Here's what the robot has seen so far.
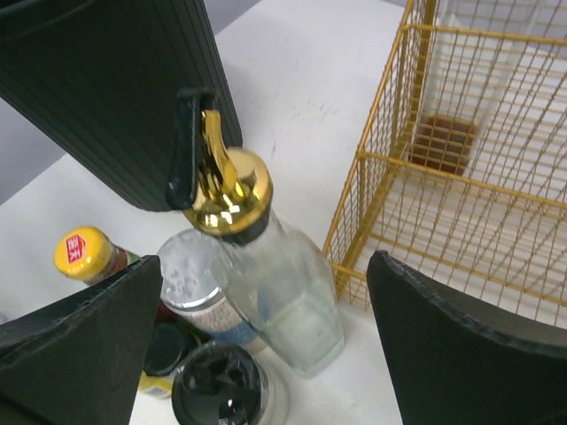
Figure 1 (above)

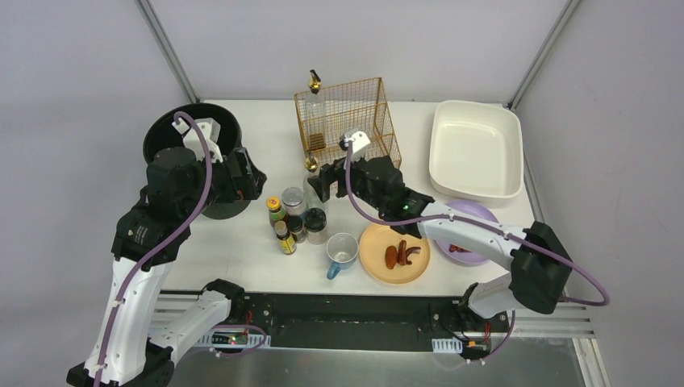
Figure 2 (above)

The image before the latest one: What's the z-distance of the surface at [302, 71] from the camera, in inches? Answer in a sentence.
The surface at [302, 71] lies at roughly 21.8 inches from the camera.
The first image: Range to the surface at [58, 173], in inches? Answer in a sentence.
Relative to the camera, the surface at [58, 173] sits at a depth of 21.3 inches.
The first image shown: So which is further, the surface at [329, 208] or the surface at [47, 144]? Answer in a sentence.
Of the surface at [329, 208] and the surface at [47, 144], the more distant from the viewpoint is the surface at [47, 144].
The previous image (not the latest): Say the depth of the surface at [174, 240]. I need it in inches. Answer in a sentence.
The distance between the lens and the surface at [174, 240] is 10.3 inches.
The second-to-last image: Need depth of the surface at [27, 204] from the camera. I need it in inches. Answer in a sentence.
The surface at [27, 204] is at a depth of 20.4 inches.
